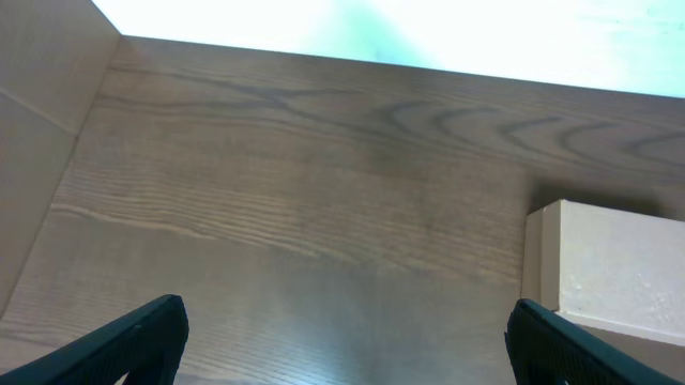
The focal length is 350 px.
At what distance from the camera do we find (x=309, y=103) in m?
0.607

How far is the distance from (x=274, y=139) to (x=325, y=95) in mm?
119

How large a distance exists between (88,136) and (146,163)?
5.03 inches

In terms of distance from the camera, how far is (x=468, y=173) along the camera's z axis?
554 millimetres

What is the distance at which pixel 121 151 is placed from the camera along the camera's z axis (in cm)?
59.8

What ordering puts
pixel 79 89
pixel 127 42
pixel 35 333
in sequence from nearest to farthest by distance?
pixel 35 333 < pixel 79 89 < pixel 127 42

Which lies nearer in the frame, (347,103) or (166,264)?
(166,264)

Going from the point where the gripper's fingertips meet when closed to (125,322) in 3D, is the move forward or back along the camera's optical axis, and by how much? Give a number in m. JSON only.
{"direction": "back", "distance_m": 0.020}

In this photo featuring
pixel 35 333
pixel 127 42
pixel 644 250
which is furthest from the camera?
pixel 127 42

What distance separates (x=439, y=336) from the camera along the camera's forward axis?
19.07 inches

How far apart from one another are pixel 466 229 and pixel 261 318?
0.331 metres

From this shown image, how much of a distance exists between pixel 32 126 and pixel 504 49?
72.8 cm

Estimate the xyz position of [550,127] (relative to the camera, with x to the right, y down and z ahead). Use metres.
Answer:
(0.340, -0.107, 0.570)

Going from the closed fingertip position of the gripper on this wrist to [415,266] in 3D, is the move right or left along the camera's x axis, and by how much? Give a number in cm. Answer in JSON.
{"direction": "right", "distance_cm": 10.7}

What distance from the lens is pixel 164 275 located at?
0.530m

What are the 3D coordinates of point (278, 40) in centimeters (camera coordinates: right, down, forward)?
(-11.6, -27.1, 61.3)

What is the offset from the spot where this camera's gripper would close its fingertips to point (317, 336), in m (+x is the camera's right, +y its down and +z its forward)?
(-0.037, 0.170, 0.397)

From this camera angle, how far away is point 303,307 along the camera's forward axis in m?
0.506

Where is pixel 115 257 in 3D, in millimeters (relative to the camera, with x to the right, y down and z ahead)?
(-361, 101, 542)

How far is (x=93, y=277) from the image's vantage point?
1.753ft

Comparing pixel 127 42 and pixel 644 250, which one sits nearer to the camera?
pixel 644 250

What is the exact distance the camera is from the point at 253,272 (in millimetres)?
524

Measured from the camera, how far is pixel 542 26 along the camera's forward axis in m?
0.485

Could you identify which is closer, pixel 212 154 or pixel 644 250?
pixel 644 250

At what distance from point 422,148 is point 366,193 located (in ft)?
0.394

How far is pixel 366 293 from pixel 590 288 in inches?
10.88

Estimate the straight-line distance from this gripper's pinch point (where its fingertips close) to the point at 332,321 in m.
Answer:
0.430
